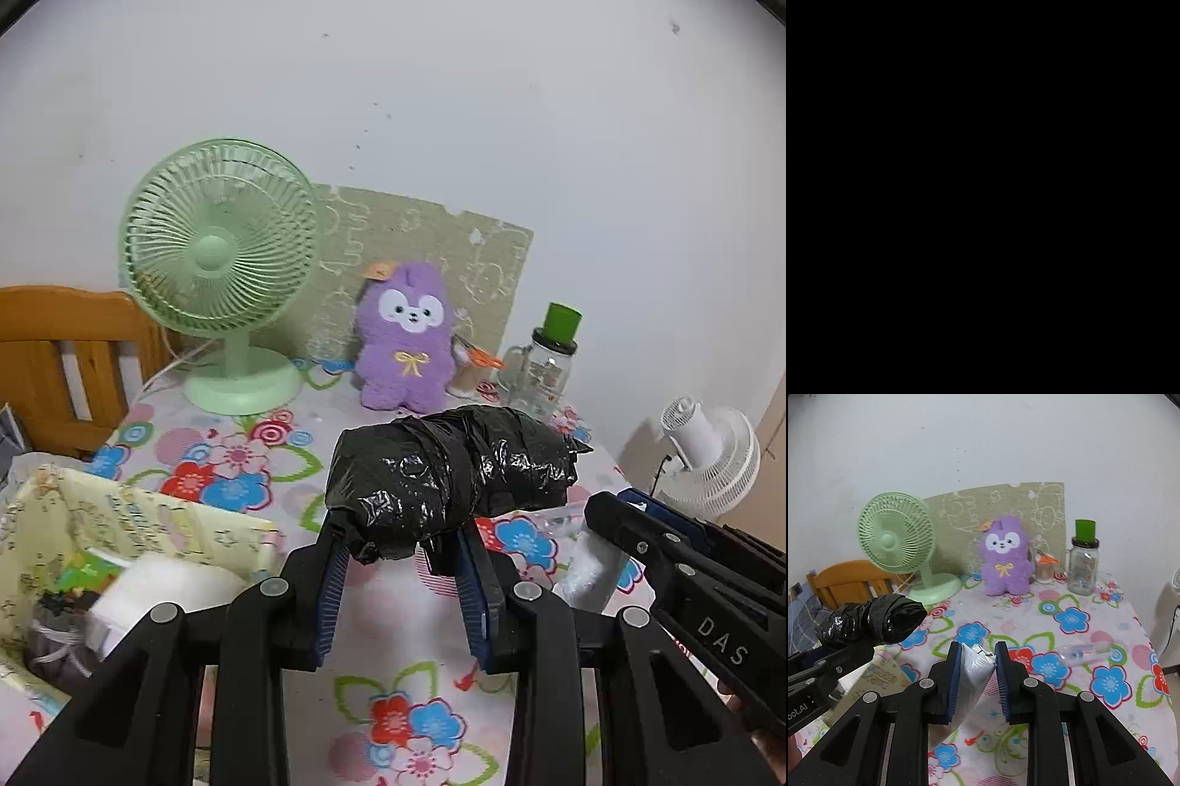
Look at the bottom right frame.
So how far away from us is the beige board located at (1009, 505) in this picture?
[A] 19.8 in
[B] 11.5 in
A
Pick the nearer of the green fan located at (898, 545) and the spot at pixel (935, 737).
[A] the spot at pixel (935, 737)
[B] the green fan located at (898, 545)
A
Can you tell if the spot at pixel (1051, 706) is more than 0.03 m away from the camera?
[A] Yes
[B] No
A
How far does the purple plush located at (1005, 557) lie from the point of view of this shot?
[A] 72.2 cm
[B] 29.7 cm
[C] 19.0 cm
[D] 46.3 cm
D
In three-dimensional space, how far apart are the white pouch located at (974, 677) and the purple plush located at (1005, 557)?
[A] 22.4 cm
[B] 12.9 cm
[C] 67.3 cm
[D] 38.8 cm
D
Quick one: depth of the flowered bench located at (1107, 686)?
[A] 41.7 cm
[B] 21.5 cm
B
